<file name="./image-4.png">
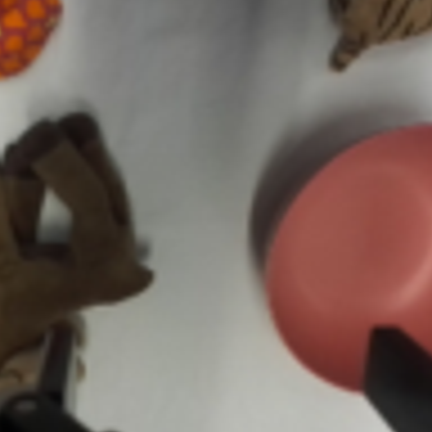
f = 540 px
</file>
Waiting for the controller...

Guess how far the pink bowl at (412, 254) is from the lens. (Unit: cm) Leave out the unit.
41.5
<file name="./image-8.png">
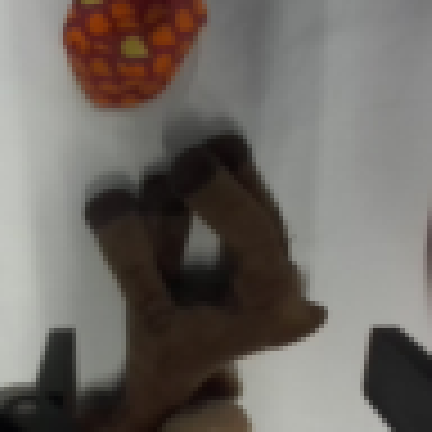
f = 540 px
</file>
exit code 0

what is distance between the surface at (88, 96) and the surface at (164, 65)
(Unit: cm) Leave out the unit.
6.4
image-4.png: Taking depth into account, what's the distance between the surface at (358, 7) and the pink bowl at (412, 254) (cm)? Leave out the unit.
17.6
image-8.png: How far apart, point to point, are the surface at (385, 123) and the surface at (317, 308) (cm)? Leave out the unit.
11.2
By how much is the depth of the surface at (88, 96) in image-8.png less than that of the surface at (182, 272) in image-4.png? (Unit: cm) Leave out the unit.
8.2
